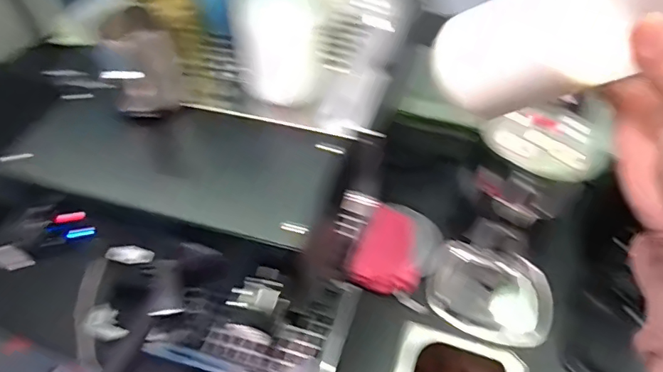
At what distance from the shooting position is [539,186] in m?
0.59

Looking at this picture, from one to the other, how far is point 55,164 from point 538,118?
1.739 feet

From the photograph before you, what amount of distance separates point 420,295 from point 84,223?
48.0 centimetres

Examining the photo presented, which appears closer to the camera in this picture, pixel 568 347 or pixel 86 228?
pixel 86 228

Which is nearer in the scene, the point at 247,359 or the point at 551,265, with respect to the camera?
the point at 247,359

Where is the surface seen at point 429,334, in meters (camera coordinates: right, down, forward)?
(0.141, 0.214, 0.708)

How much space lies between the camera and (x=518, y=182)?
601 mm

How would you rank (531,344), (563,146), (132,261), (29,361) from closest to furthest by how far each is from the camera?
(132,261)
(563,146)
(531,344)
(29,361)

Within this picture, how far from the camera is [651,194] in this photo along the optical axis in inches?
11.36

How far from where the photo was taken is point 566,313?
74.2 centimetres

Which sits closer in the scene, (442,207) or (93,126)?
(93,126)

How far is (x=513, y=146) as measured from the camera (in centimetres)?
56.0

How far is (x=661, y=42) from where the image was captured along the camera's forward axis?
0.23 metres

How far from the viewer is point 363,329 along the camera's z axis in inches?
29.09

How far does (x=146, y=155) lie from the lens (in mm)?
506

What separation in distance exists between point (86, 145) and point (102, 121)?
27 millimetres

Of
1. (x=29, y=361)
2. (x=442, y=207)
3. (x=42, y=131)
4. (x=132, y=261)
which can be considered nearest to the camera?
(x=132, y=261)

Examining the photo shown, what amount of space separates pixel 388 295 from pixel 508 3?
53.4 centimetres

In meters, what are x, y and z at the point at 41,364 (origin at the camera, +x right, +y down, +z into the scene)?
(-0.830, 0.512, 1.402)

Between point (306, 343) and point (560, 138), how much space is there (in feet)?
1.29

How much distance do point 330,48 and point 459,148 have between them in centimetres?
44.7

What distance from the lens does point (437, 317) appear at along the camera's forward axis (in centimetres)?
73.6

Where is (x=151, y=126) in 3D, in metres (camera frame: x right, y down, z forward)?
(-0.183, -0.060, 0.498)
